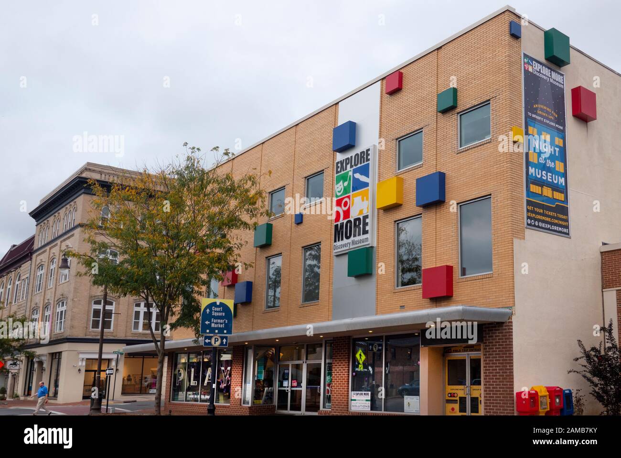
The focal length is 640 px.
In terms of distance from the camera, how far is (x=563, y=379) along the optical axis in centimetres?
1741

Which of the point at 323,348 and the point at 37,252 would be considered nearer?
the point at 323,348

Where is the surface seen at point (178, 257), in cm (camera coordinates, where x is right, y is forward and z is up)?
(-503, 2444, -109)

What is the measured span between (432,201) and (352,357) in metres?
6.35

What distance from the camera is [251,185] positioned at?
27594 mm

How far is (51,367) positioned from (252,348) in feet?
104

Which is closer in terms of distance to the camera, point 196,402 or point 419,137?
point 419,137

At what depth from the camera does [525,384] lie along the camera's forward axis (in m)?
16.4

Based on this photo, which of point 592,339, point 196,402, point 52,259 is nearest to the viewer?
point 592,339

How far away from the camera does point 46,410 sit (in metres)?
35.3

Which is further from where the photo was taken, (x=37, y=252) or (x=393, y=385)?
(x=37, y=252)

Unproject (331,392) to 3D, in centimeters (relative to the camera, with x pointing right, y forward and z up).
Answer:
(74, 2262, -577)

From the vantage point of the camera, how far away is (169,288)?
2500cm

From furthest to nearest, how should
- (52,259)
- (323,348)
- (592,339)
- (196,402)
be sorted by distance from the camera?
(52,259) → (196,402) → (323,348) → (592,339)

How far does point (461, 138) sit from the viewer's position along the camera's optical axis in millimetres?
19594

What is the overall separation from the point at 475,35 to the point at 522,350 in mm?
9584

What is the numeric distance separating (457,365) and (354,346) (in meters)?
4.67

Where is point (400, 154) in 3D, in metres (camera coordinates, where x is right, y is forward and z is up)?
(3.07, 21.89, 2.56)

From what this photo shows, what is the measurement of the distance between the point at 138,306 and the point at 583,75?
42006mm

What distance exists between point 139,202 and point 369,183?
9364 mm

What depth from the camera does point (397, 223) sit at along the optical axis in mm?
21203

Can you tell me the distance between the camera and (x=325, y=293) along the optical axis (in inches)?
928

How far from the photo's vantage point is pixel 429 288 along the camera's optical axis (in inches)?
743
